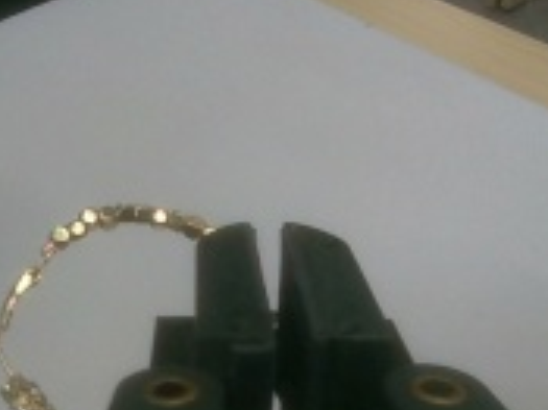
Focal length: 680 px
Prompt: At what distance from the camera does the surface at x=305, y=370 appear?
Options: 5.0 centimeters | 7.8 centimeters
Response: 7.8 centimeters

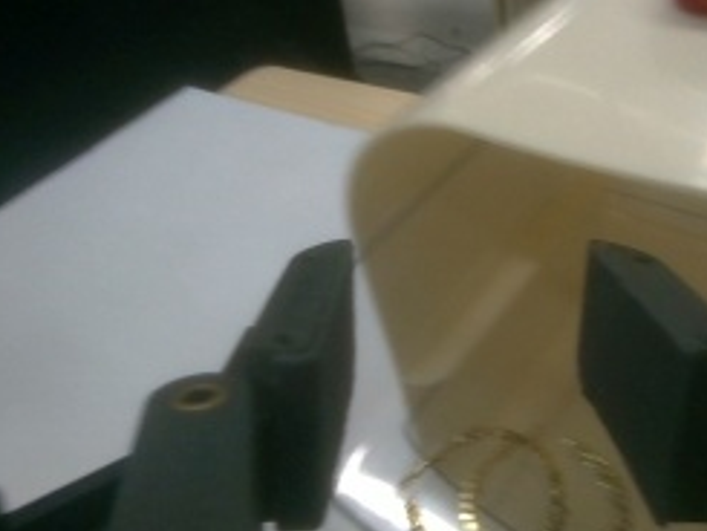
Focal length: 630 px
Prompt: At what distance from the camera does the surface at x=47, y=24 appear?
Options: 98.3 centimeters | 55.1 centimeters
Response: 98.3 centimeters

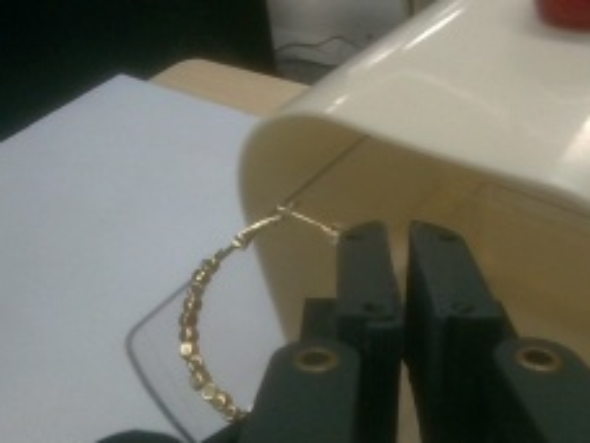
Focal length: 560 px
Prompt: At what distance from the camera does the surface at x=185, y=379 appear?
Options: 33.6 centimeters | 3.5 centimeters | 7.4 centimeters | 15.8 centimeters
Response: 33.6 centimeters

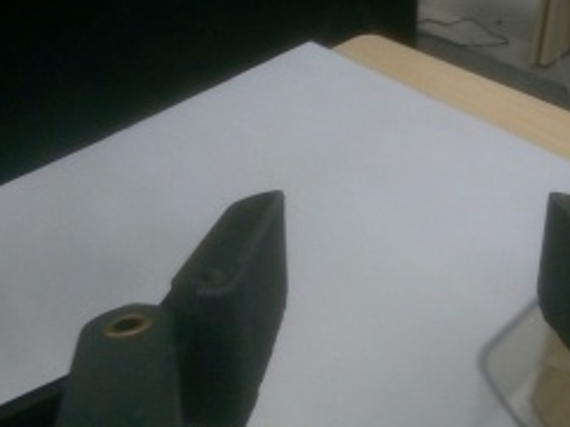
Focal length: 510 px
Prompt: At what distance from the camera does the surface at x=510, y=8 appear?
Options: 657.4 centimeters | 370.6 centimeters | 208.9 centimeters | 1166.2 centimeters
Response: 208.9 centimeters

